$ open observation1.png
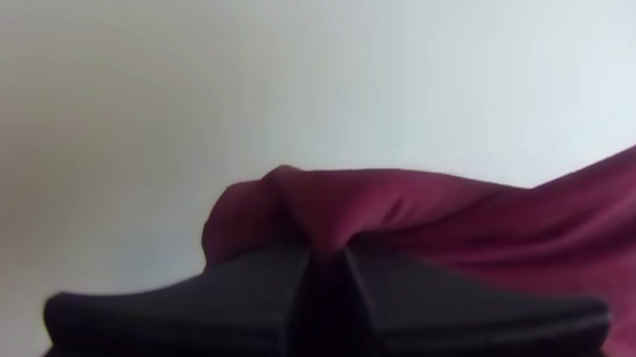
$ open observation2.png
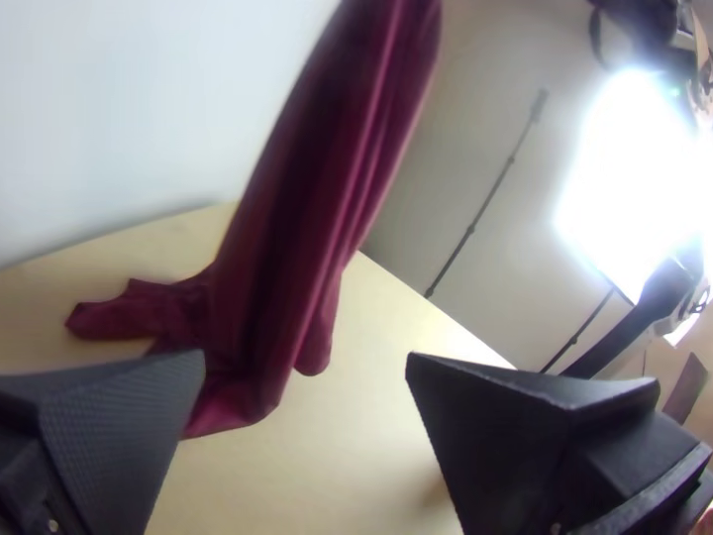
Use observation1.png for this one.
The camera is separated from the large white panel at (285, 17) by 494mm.
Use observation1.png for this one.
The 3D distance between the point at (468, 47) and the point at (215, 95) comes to 404mm.
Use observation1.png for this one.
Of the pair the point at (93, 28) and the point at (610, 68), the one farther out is the point at (610, 68).
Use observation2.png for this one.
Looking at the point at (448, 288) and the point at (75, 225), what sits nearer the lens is the point at (75, 225).
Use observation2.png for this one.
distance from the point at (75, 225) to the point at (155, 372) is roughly 634mm
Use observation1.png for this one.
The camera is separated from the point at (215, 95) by 501mm.
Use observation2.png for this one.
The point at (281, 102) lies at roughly 802mm from the camera.
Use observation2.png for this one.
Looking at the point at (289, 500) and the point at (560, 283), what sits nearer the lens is the point at (289, 500).
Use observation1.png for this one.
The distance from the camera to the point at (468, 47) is 585mm.
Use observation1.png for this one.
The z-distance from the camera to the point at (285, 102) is 532mm.
